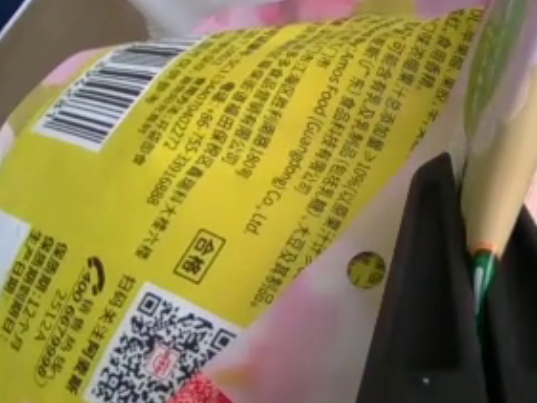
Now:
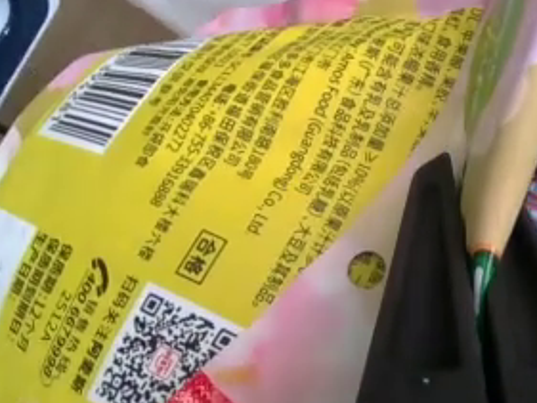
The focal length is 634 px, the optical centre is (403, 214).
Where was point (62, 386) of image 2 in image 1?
moved
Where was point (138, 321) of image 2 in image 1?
moved
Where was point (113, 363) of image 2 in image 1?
moved
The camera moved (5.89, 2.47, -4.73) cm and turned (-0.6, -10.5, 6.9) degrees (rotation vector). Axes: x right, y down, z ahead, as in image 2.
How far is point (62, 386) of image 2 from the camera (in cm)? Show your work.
Same point in image 1: it moved, so can't triangulate
Depth by eye ~ 11.4 cm
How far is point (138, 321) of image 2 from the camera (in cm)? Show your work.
Same point in image 1: it moved, so can't triangulate
Depth by eye ~ 11.1 cm
